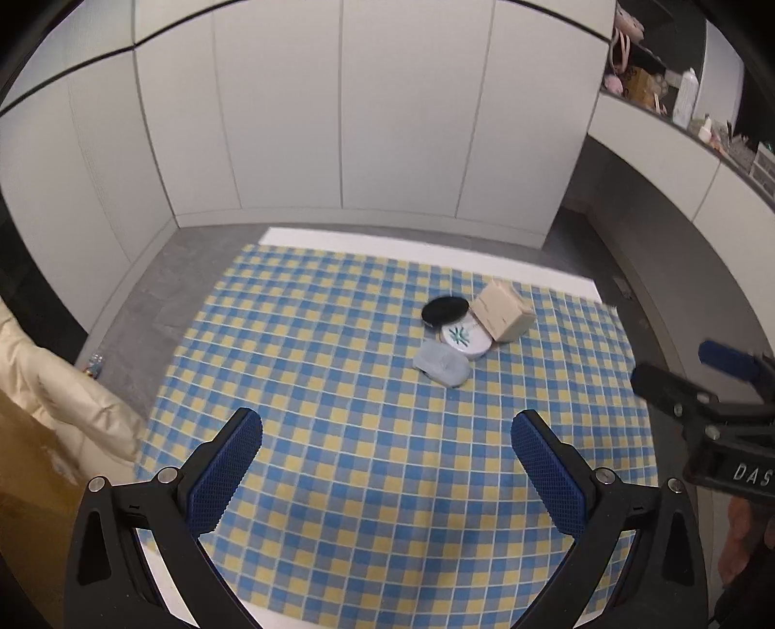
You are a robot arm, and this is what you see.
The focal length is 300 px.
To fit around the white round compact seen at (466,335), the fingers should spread 4.6 cm.
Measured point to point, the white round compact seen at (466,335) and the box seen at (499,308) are 4.4 cm apart.
